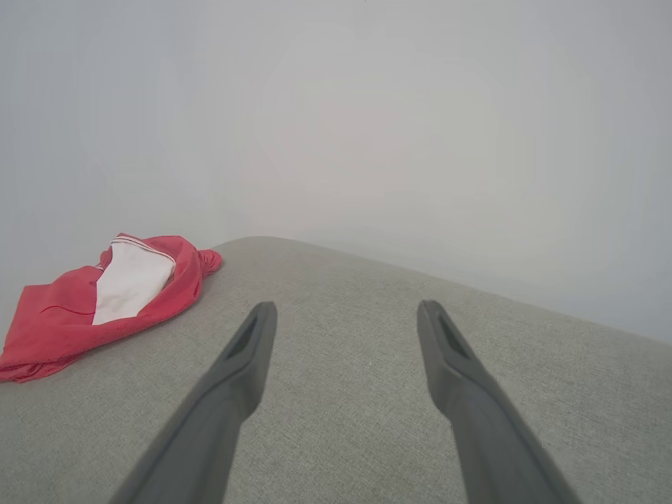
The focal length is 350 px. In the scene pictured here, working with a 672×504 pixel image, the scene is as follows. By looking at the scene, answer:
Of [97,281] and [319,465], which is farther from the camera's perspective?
[97,281]

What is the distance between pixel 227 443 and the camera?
0.241ft

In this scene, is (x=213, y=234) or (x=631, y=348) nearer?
(x=631, y=348)

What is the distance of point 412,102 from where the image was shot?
0.500 metres

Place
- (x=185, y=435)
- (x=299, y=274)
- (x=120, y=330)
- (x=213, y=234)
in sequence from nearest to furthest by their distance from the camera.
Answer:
(x=185, y=435)
(x=120, y=330)
(x=299, y=274)
(x=213, y=234)

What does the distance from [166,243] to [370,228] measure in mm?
339

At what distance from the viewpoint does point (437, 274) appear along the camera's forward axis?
58.1cm

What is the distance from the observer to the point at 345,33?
1.683ft

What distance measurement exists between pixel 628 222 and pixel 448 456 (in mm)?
375

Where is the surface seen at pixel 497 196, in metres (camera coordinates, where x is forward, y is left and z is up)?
(0.482, -0.227, 0.078)

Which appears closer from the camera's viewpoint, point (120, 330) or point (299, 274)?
point (120, 330)

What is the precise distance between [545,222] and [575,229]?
1.41 inches

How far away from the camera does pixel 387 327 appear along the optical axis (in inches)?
13.46

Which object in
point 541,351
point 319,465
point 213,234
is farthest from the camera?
point 213,234

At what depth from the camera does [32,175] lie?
2.393 ft

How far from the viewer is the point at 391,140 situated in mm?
545

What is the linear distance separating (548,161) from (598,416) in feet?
1.021

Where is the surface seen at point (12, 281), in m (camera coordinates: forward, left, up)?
(0.749, 0.719, -0.066)

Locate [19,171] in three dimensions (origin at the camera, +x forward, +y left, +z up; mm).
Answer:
(712, 670, 170)

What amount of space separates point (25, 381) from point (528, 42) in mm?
669

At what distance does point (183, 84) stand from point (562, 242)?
86.0 centimetres

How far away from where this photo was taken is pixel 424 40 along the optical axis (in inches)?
17.86

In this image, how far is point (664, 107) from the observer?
1.136 feet
